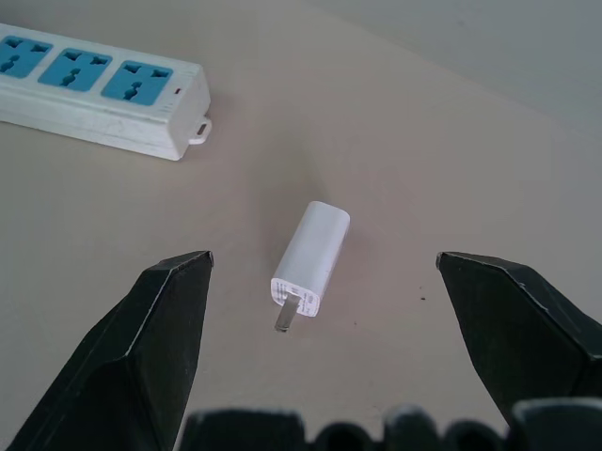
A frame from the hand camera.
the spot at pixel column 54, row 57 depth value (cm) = 23
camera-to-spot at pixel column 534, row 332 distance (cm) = 7
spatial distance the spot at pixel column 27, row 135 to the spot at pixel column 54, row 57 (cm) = 5
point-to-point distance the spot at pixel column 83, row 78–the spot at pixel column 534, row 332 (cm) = 25
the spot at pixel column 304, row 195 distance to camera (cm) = 23
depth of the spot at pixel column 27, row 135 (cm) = 24
